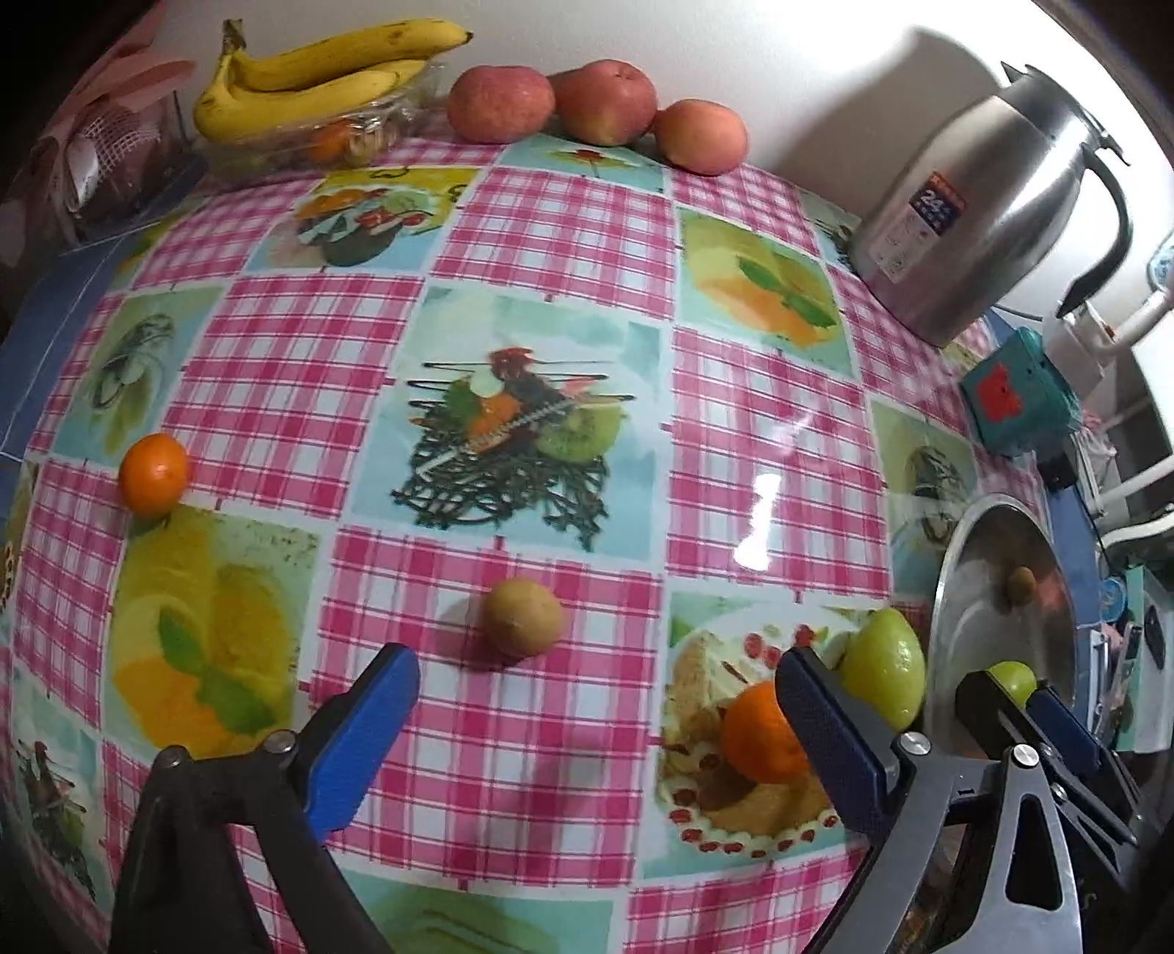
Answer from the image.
Who is nearer to the camera, the steel bowl or the rough tan round fruit at (519, 610)?
the rough tan round fruit
Measure the width of the rough tan round fruit at (519, 610) from the image.
about 2.5 centimeters
